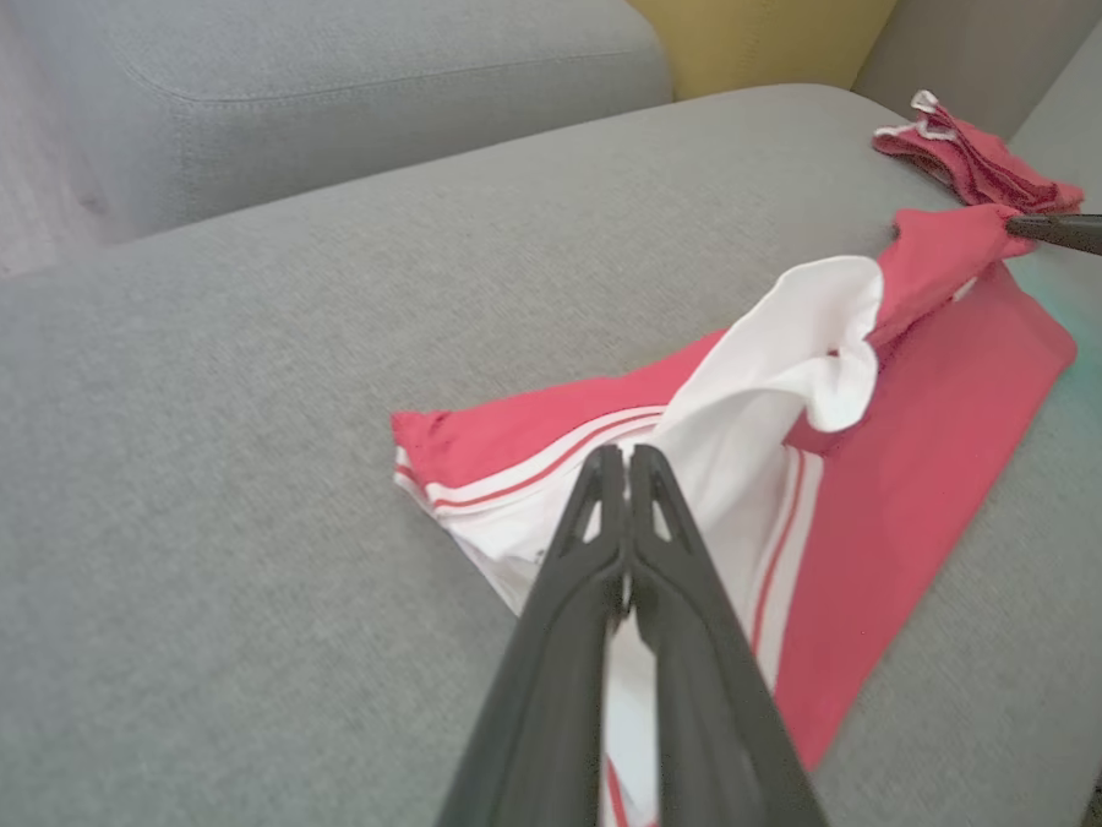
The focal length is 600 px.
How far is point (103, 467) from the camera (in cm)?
20.6
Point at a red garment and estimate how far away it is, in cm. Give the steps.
Pixel: (961, 154)
Endpoints: (960, 196), (998, 137)
Span in the image = sqrt((998 - 960)^2 + (196 - 137)^2) = 70 px
Real span ≈ 5.4 cm
Depth = focal length * real span / span in the image = 600 * 5.4 / 70 = 46.3 cm
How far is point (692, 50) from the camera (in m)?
0.721
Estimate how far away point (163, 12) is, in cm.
44.5
